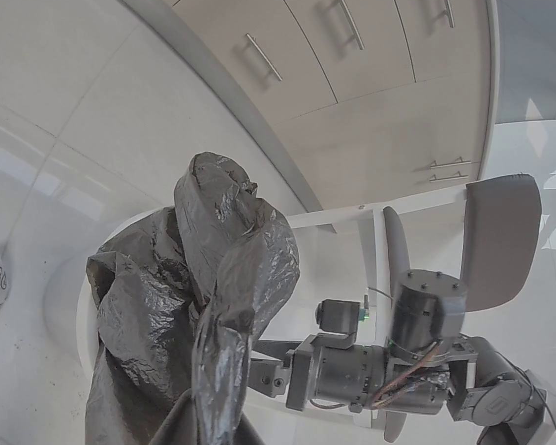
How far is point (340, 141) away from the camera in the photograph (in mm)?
863

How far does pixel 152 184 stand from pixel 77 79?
264 mm

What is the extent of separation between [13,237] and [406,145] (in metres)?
1.040

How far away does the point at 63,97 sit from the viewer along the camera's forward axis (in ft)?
1.081

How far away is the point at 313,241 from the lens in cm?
141.8

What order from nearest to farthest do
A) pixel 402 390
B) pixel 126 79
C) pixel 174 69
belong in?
pixel 402 390 < pixel 126 79 < pixel 174 69

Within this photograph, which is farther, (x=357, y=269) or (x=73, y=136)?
(x=357, y=269)

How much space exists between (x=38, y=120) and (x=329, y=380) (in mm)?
539

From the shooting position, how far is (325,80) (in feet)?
2.197

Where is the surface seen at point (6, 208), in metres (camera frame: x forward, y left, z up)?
(0.227, 0.372, 0.037)

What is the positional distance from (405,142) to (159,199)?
30.65 inches

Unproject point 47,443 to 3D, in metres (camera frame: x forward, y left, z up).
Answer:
(0.189, 0.334, -0.342)

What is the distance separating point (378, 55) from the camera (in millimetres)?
591

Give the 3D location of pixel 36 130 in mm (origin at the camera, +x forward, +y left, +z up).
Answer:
(281, 368, 168)

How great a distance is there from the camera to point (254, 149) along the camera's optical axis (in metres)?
0.951

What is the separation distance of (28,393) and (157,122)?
23.50 inches

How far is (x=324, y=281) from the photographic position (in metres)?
1.338

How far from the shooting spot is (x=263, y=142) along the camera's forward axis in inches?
37.11

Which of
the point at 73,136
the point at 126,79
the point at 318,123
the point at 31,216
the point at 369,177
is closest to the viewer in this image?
the point at 31,216

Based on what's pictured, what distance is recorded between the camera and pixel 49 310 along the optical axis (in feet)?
0.832

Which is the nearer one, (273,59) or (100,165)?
(100,165)

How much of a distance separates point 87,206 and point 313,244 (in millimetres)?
1174

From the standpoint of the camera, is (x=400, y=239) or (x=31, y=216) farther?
(x=400, y=239)
